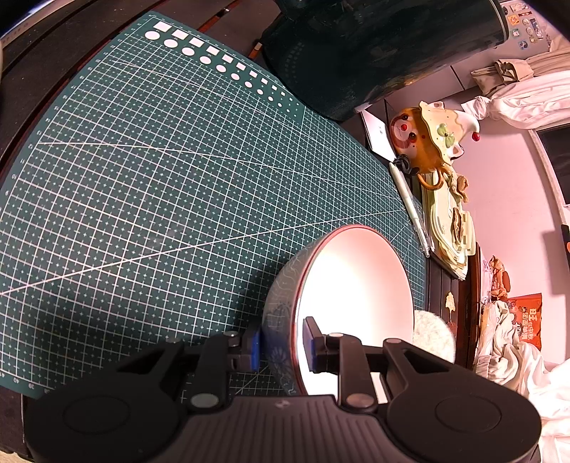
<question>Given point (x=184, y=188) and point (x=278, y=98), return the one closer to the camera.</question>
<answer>Point (x=184, y=188)</answer>
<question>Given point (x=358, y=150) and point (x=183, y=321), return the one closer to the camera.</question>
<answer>Point (x=183, y=321)</answer>
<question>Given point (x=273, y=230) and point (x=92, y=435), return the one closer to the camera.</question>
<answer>Point (x=92, y=435)</answer>
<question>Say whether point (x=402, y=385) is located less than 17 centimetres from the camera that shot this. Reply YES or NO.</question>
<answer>YES</answer>
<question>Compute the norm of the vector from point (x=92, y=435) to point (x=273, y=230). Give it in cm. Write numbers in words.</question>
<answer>Sixteen centimetres</answer>
